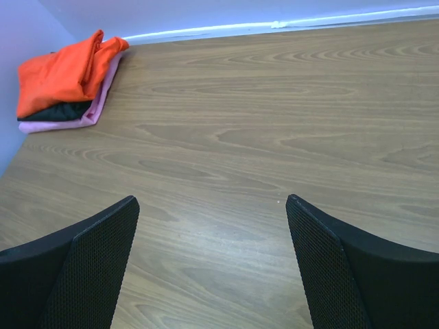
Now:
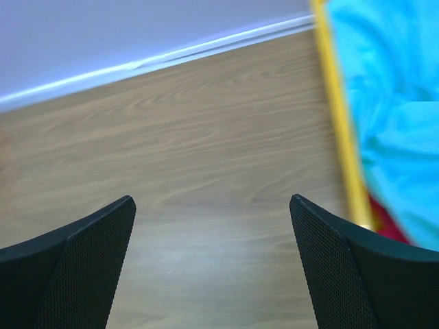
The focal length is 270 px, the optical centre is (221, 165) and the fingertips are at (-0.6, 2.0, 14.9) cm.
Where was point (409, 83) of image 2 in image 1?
out of view
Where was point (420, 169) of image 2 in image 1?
out of view
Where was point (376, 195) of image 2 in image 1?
out of view
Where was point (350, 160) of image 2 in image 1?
out of view
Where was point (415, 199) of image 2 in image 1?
out of view
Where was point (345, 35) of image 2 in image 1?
out of view
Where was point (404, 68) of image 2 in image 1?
out of view
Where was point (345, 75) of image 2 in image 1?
out of view
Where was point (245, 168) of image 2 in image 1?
[380, 130]
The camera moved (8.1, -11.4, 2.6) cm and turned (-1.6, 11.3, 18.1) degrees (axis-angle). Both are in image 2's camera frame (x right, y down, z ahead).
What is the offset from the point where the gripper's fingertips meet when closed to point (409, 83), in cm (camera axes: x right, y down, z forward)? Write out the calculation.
Match in image 1: out of view, so can't triangulate
Estimated depth: about 27.0 cm
Right of the camera: about 19.1 cm
Down from the camera: about -8.4 cm
Offset = (right, down, depth) - fingertips = (19.1, -8.4, 27.0) - (-0.6, 2.0, 14.9) = (19.7, -10.4, 12.1) cm
Between the fingers? no
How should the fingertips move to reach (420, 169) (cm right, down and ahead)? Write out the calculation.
Match in image 1: out of view, so can't triangulate
Estimated depth: about 24.8 cm
Right of the camera: about 18.6 cm
Down from the camera: about 0.3 cm
Offset = (right, down, depth) - fingertips = (18.6, 0.3, 24.8) - (-0.6, 2.0, 14.9) = (19.2, -1.7, 9.9) cm
Between the fingers? no
